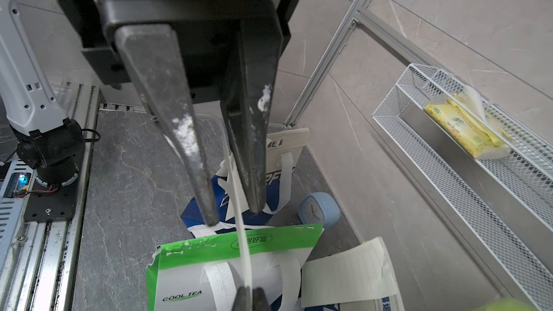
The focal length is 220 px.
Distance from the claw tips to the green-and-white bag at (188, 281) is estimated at 0.169 m.
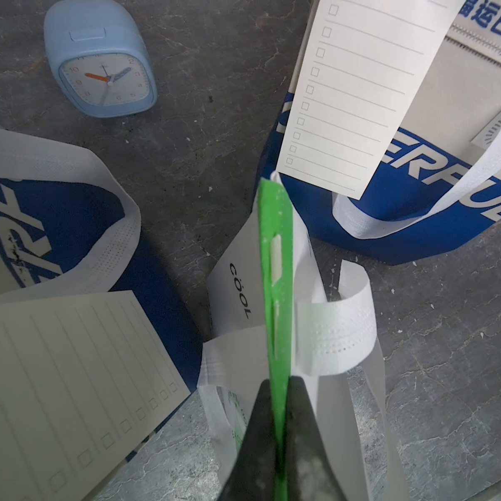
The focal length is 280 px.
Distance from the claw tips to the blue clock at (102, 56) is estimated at 0.342 m.
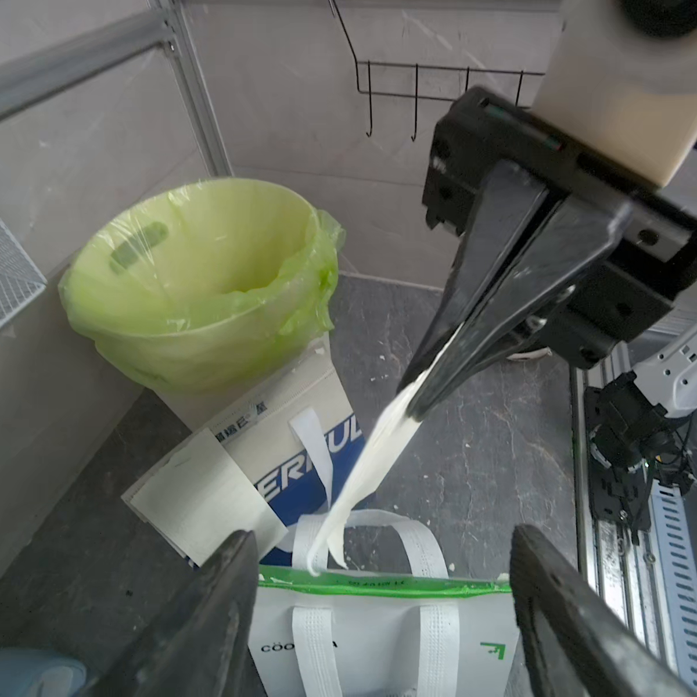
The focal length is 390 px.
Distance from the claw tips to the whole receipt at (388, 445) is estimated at 0.039 m.
